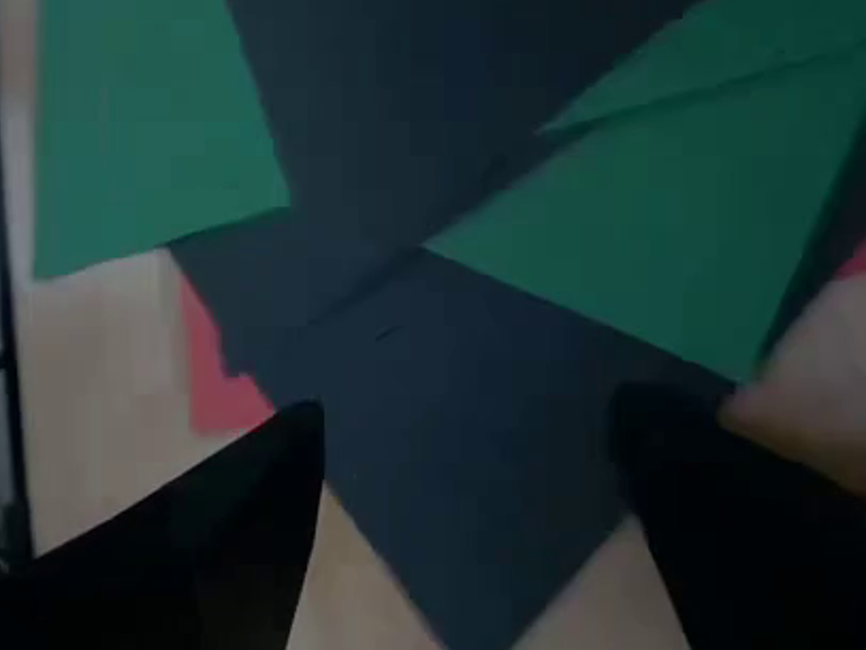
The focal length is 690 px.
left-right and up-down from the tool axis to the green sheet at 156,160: 8.9 cm to the left, 2.2 cm up
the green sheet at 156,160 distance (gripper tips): 15.1 cm
